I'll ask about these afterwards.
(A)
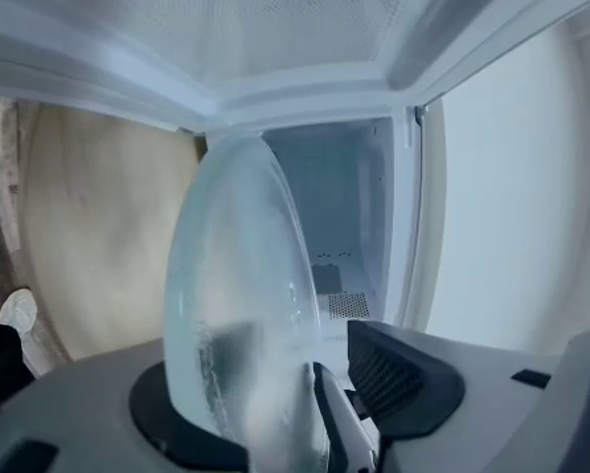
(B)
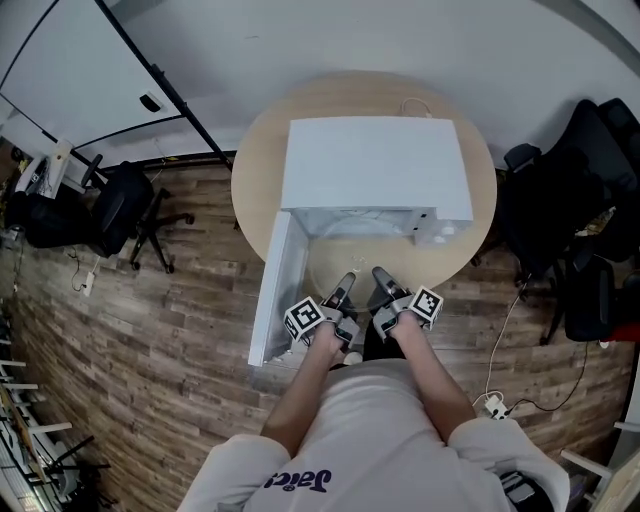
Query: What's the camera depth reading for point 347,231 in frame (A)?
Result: 19.7 inches
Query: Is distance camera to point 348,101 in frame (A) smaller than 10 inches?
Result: yes
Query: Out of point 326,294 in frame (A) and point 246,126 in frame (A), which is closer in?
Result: point 246,126 in frame (A)
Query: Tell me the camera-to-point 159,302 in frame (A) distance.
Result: 6.2 inches
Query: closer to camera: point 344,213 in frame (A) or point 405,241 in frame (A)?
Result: point 405,241 in frame (A)
